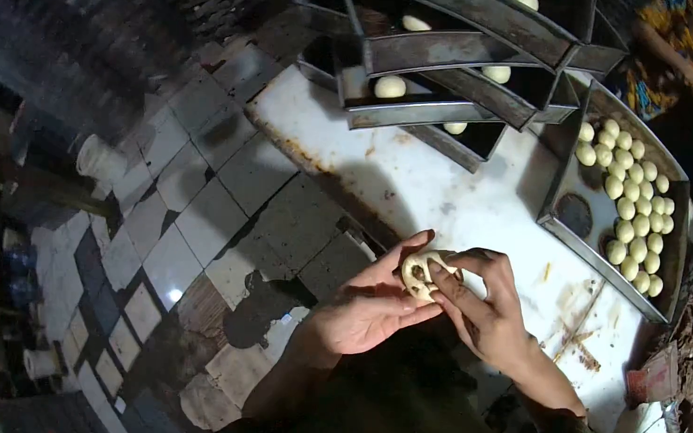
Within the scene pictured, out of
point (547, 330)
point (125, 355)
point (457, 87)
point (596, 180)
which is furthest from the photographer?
point (125, 355)

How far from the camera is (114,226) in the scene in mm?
1600

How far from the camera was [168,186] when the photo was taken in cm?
160.3

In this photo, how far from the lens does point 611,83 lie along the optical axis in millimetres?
635

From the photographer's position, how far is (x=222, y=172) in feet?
5.109

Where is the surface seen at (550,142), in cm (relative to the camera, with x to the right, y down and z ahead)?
(42.0, -16.0, 48.7)

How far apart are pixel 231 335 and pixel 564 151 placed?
1567 millimetres

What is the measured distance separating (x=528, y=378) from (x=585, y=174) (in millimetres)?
451

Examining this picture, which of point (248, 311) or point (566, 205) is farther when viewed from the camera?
point (248, 311)

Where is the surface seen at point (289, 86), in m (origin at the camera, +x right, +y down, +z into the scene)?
(-0.122, -0.275, 0.572)

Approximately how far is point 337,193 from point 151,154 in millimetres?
1862

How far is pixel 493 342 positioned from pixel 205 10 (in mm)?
2569

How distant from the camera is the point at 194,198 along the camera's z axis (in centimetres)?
153.4

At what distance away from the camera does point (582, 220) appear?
1.422 feet

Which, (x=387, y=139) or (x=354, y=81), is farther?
(x=387, y=139)

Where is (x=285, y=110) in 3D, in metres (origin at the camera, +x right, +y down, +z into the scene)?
(-0.125, -0.214, 0.558)

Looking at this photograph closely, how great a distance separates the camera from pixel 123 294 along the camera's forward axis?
1458 millimetres

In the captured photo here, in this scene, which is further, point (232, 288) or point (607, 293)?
point (232, 288)

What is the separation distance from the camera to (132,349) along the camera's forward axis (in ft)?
4.468

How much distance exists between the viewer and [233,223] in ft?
4.801

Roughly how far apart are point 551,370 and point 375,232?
0.350 metres

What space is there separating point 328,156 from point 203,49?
82.13 inches

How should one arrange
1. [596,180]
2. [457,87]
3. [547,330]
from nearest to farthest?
[457,87], [547,330], [596,180]
